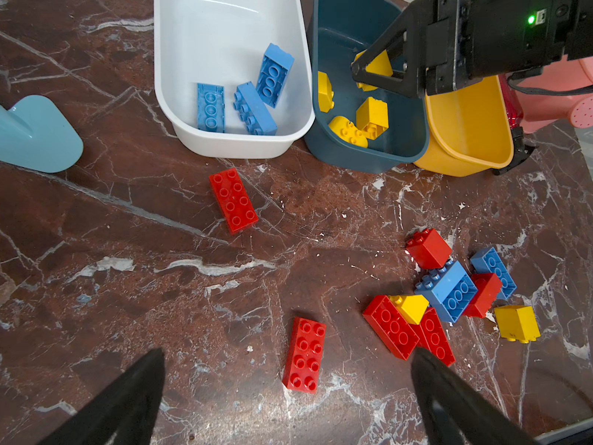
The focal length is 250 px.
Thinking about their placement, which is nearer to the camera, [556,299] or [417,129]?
[417,129]

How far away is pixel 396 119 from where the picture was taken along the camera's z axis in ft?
1.239

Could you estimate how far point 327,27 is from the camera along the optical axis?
15.28 inches

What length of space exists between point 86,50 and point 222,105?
0.528 feet

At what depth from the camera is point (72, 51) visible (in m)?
0.269

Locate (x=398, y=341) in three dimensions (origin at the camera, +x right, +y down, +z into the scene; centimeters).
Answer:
(11.9, 13.0, 29.6)

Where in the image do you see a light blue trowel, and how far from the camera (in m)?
(30, 134), 0.235 m

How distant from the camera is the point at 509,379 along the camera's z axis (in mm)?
363

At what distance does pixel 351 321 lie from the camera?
305 millimetres

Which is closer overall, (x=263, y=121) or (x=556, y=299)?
(x=263, y=121)

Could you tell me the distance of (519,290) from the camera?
0.411 metres

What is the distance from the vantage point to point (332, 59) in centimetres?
38.7

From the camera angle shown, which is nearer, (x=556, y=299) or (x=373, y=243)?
(x=373, y=243)

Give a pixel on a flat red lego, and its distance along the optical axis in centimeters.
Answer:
(305, 354), 25.9 centimeters

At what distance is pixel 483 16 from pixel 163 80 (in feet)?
0.878

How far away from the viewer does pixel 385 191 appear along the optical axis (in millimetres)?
369

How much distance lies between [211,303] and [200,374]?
0.062 meters

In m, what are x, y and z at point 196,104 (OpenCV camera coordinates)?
(-0.123, -0.135, 0.302)

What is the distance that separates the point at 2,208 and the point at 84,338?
0.134 m
